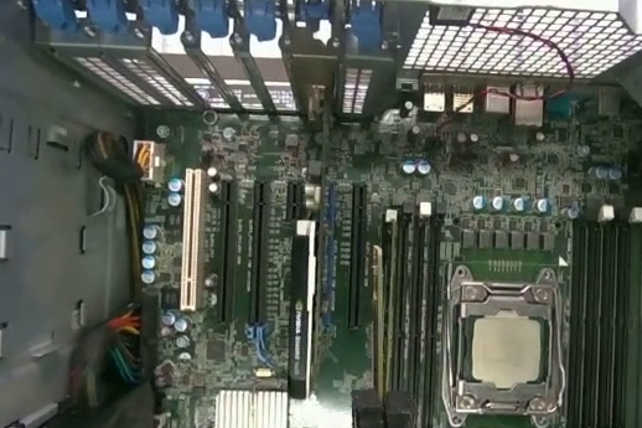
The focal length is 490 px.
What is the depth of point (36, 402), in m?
0.214
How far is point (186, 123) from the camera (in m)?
0.311
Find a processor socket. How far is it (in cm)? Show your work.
Location: (502, 331)
Edges: (503, 283), (503, 413)
Apparent size = 413 - 283 = 130 px
Actual size ≈ 8.3 cm
Depth = focal length * actual size / apparent size = 490 * 8.3 / 130 = 31.3 cm
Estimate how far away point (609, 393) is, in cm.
31.4
